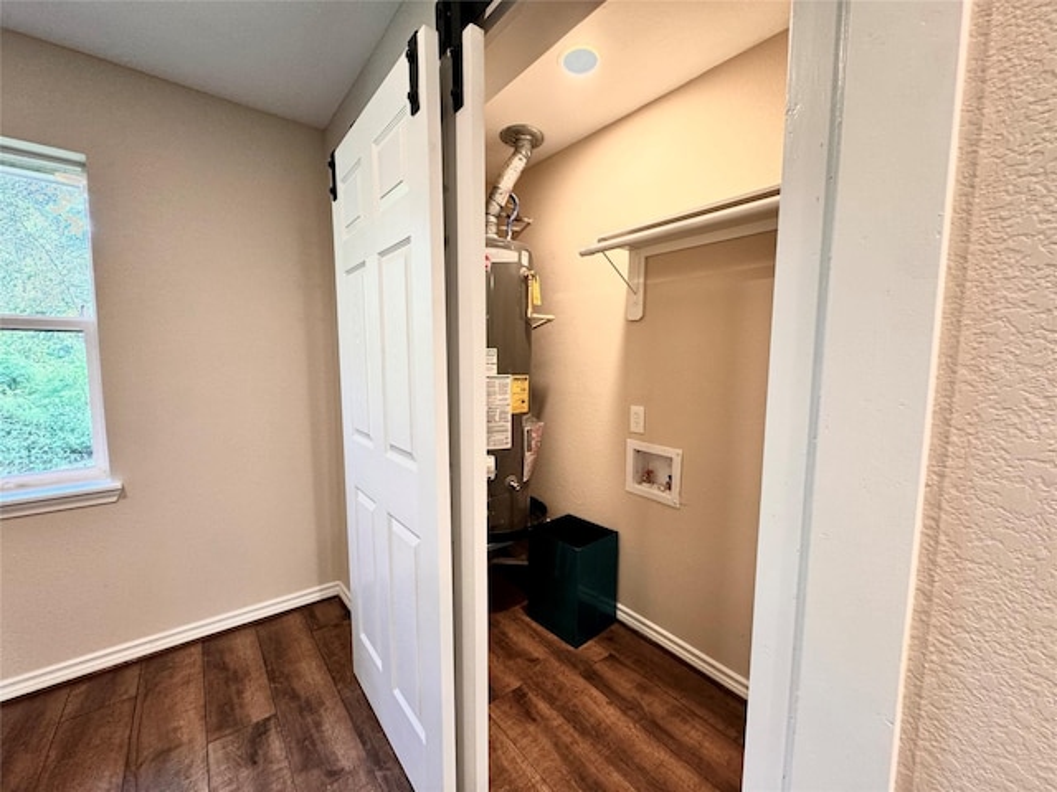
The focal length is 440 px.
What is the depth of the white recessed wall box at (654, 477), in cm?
193.1
